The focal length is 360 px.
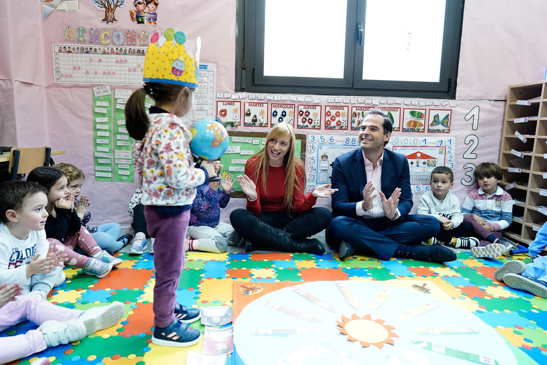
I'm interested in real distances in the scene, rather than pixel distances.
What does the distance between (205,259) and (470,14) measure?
3146 millimetres

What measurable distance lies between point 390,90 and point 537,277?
1.93 m

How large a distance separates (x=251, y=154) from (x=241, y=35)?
106 centimetres

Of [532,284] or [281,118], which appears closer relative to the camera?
[532,284]

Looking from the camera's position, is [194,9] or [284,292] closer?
[284,292]

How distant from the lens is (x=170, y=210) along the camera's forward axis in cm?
143

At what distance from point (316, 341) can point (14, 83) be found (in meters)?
2.90

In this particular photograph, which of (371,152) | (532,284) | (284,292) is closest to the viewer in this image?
(284,292)

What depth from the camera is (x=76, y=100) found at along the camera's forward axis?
3.11 meters

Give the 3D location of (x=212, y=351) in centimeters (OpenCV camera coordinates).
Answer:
(-25, 68, 145)

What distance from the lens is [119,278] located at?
2.12 meters

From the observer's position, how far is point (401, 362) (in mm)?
1186

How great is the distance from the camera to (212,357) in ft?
4.62

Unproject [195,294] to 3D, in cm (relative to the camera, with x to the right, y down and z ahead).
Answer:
(-42, 60, 193)

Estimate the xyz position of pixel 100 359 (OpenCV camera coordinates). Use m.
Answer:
(-0.67, 0.68, 1.38)

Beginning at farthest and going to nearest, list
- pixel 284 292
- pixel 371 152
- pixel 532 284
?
1. pixel 371 152
2. pixel 532 284
3. pixel 284 292

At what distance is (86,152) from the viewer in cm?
319

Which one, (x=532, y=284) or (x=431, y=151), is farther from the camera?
(x=431, y=151)

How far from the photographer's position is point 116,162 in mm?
3205

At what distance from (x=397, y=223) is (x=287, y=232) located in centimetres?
85

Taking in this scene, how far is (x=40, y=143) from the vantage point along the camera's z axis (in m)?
3.05

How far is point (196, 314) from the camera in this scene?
1.67m

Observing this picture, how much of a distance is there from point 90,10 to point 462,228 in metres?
3.66
